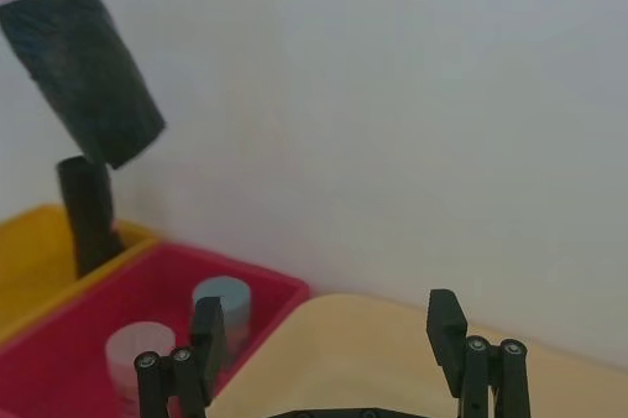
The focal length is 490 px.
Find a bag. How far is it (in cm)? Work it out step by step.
Pixel: (76, 64)
Edge pixels: (16, 54), (101, 1)
Apparent span = sqrt((101 - 16)^2 + (54 - 1)^2) = 100 px
Actual span ≈ 4.4 cm
Depth = focal length * actual span / apparent span = 490 * 4.4 / 100 = 21.6 cm
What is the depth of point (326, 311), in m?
0.44
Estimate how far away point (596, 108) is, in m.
0.30
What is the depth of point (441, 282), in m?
0.41
